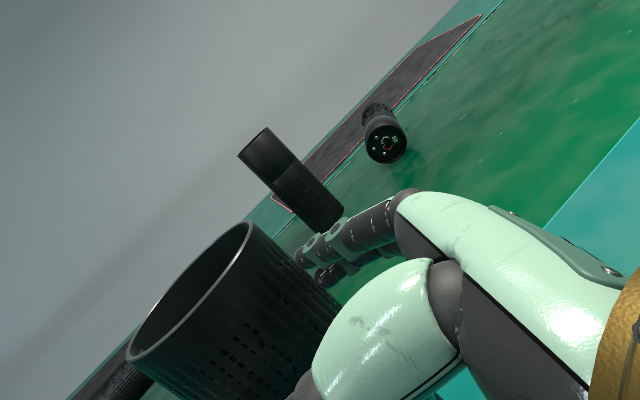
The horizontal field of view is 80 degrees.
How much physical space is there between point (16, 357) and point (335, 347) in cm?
253.5

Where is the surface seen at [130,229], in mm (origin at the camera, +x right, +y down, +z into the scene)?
(-1000, 156, 2007)

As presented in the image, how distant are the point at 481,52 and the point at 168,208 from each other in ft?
5.891

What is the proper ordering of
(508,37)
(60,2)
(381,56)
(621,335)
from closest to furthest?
(621,335) < (508,37) < (60,2) < (381,56)

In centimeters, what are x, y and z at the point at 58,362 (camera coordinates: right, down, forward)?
(-136.9, 85.1, 199.1)

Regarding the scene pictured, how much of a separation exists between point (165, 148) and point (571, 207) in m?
2.023

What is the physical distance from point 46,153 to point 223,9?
114.4 cm

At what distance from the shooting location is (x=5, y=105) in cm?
179.2

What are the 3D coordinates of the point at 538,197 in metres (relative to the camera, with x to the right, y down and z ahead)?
(0.169, -0.002, 0.293)

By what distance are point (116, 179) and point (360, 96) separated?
1.419 meters

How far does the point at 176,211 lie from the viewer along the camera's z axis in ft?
6.753

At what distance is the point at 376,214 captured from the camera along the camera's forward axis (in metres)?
0.130

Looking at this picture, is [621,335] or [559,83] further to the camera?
[559,83]

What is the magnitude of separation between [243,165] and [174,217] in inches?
18.34

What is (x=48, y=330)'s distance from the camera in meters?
1.960

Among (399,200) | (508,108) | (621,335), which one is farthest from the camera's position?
(508,108)

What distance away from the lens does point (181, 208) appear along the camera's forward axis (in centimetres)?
206.3

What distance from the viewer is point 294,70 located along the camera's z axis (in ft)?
7.011

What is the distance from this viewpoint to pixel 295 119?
2172mm

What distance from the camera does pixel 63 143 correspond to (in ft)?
6.153

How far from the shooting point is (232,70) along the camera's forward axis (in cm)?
204.8

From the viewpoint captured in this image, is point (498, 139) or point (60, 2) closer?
point (498, 139)

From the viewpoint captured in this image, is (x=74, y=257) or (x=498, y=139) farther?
(x=74, y=257)
